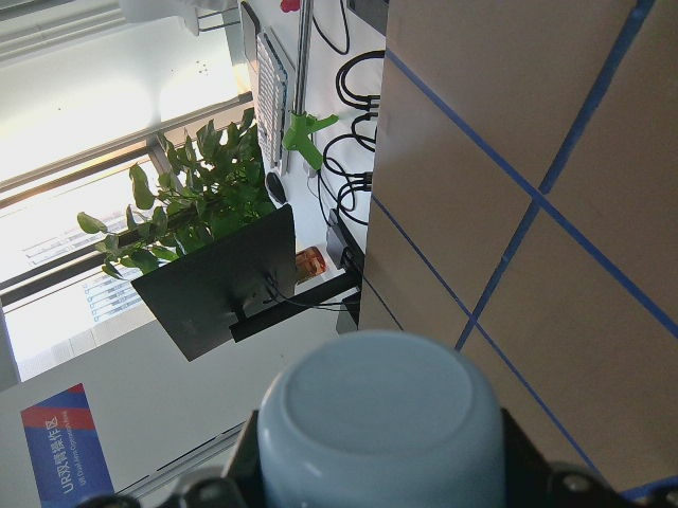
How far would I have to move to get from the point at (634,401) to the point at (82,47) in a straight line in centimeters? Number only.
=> 354.5
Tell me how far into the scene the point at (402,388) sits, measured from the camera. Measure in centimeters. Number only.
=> 11.9
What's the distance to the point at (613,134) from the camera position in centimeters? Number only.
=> 33.3
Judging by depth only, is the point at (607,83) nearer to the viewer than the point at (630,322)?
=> yep
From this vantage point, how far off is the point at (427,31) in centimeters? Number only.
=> 45.9
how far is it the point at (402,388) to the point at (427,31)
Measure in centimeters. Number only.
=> 42.1
